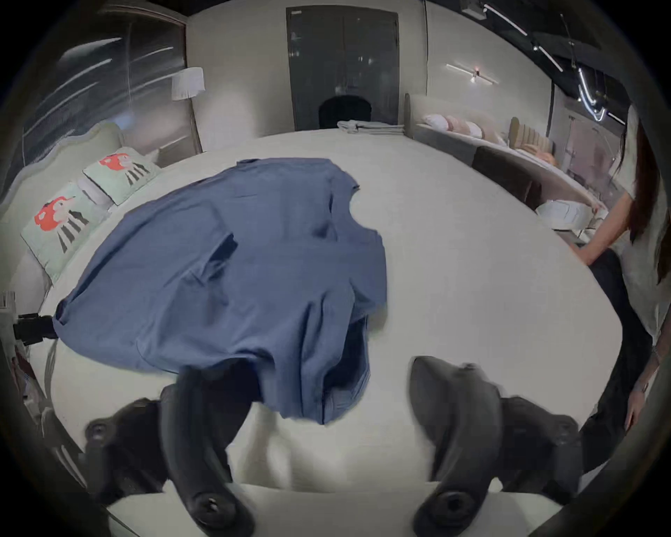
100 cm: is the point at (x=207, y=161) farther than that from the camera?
No
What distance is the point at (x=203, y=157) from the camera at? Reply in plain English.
The point at (x=203, y=157) sits about 78.2 cm away.
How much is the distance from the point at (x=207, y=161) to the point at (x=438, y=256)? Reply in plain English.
They're about 93.7 cm apart.
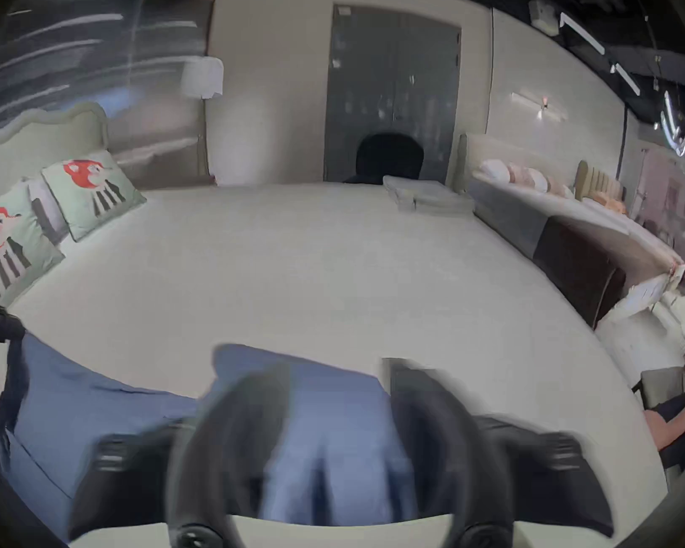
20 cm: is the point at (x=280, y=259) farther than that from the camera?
Yes
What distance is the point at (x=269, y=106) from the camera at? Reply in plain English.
The point at (x=269, y=106) sits about 201.8 cm away.
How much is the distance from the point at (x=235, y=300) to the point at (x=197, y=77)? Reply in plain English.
They're about 202.3 cm apart.
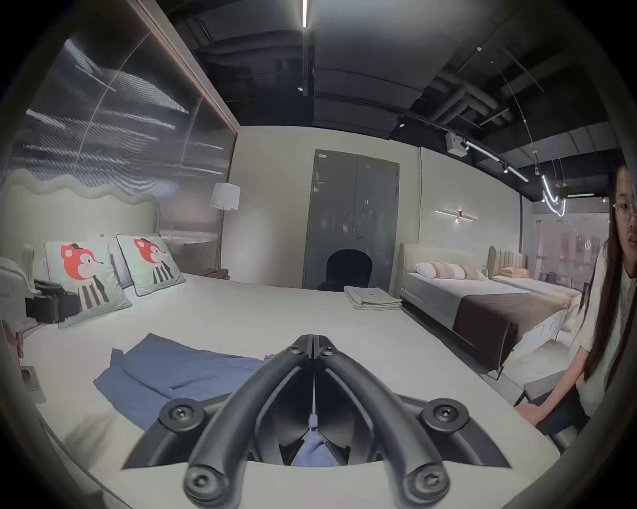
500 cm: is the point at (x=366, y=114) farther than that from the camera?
No
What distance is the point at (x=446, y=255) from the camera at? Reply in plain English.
The point at (x=446, y=255) sits about 275.7 cm away.
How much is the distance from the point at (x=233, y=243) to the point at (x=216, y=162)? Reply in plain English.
They're about 127.8 cm apart.
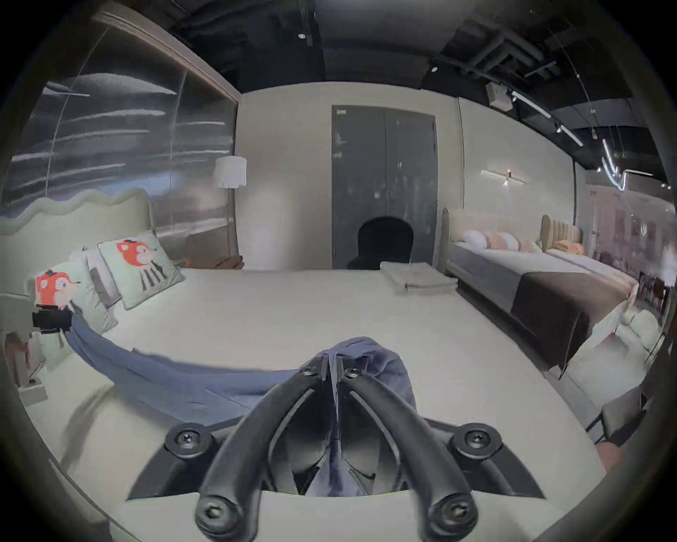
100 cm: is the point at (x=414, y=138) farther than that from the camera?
Yes
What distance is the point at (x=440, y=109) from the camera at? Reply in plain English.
The point at (x=440, y=109) sits about 200.7 cm away.
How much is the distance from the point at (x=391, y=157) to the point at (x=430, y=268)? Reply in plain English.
They're about 197.0 cm apart.
